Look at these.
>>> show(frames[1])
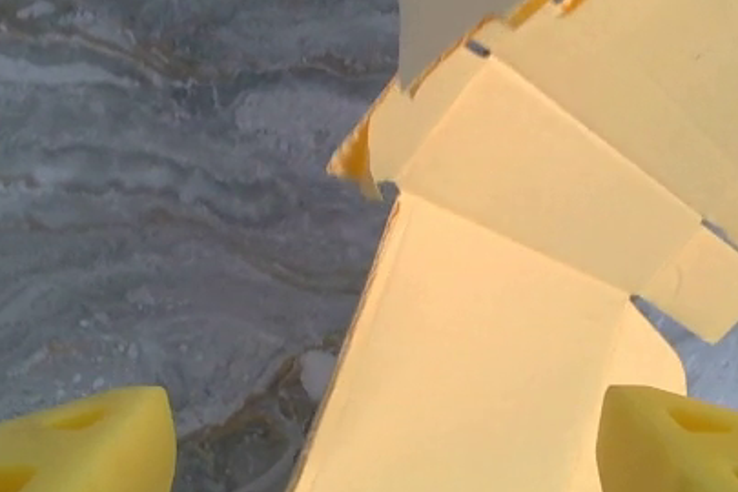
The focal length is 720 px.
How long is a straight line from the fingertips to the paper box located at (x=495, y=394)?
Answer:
133 mm
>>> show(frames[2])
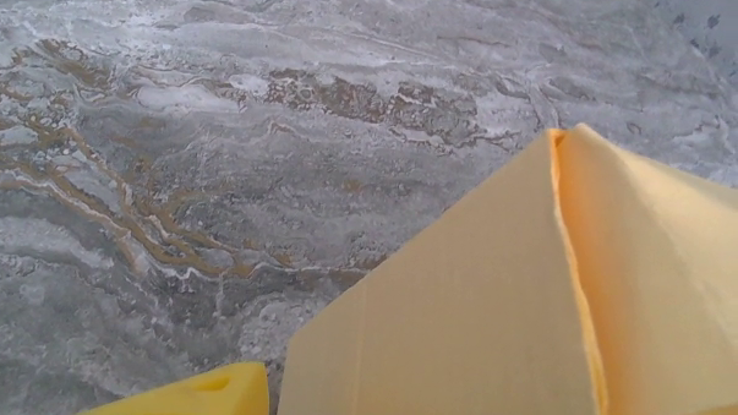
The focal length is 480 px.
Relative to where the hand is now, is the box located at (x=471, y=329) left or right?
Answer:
right
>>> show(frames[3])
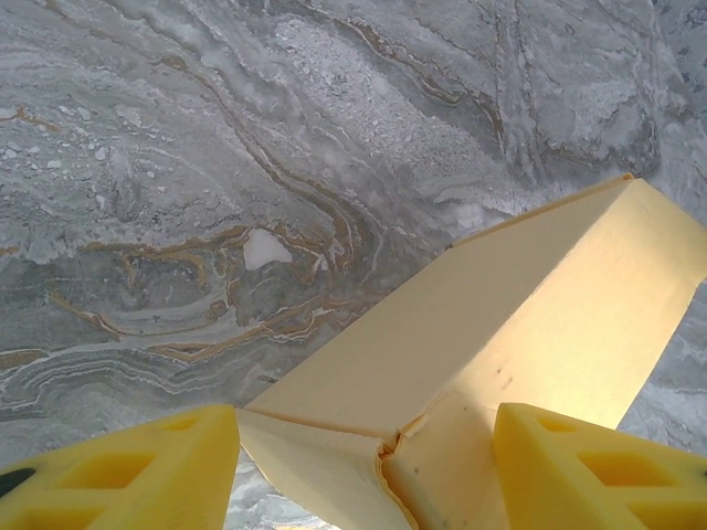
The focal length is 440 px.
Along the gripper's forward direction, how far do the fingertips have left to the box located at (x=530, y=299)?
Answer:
33 mm
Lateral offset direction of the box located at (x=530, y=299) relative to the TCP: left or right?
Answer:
right
